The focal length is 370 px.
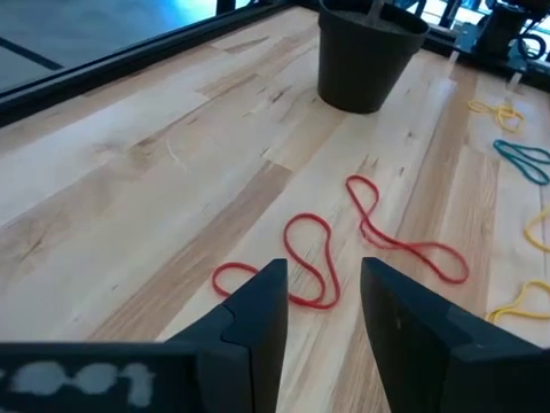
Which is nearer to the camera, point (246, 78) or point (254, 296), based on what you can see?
point (254, 296)

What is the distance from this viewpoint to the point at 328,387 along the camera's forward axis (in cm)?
20.0

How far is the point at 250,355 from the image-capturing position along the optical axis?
0.185 ft

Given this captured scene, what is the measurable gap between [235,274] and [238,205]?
0.066m

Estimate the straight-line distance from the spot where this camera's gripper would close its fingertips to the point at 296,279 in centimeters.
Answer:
14.5

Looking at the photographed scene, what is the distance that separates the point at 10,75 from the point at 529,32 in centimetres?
228.8

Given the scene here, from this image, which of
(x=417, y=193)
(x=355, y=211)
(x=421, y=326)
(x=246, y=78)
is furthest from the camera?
(x=246, y=78)

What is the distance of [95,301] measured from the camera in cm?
21.9

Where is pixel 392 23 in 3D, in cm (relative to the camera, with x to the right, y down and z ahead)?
(14.1, -21.9, 43.7)

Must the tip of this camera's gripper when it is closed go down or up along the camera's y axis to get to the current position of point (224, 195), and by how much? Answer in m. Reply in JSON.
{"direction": "up", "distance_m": 0.029}

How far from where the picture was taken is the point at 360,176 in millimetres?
345

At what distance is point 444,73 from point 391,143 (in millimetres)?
272

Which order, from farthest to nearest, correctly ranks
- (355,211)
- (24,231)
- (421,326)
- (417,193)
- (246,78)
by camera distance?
(246,78)
(417,193)
(355,211)
(24,231)
(421,326)

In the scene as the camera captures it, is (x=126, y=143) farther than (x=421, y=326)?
Yes

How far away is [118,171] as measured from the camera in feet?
0.989

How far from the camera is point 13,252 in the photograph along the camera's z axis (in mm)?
234

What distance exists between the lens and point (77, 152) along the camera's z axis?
31.0cm

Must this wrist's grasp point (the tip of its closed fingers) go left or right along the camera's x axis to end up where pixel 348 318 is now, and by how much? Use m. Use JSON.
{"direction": "right", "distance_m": 0.031}

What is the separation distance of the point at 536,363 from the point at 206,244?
23.4 centimetres

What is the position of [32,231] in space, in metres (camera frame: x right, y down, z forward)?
(-0.158, 0.016, 0.248)

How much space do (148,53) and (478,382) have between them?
470mm

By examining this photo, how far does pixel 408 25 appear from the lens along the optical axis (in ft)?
1.416

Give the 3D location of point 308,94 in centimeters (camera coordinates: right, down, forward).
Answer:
(4.1, -13.5, 44.8)

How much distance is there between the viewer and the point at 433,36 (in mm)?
664

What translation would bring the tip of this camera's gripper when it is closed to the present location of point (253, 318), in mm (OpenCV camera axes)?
(-20, 1, -40)

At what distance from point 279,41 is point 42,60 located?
2099mm

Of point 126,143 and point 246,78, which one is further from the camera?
point 246,78
